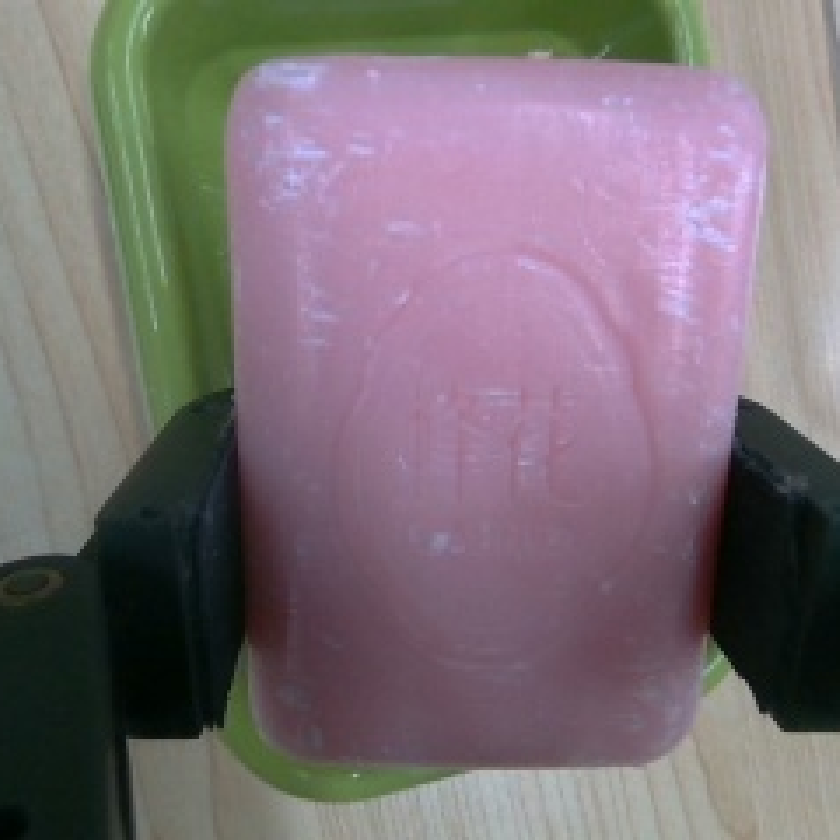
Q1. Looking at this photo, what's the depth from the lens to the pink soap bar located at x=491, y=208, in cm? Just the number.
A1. 6.4

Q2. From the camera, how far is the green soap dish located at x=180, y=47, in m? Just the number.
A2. 0.107

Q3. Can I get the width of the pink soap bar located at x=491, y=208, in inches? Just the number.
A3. 1.8

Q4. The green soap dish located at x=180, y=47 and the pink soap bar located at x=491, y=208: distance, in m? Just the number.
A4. 0.069

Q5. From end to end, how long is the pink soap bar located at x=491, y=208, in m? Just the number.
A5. 0.067

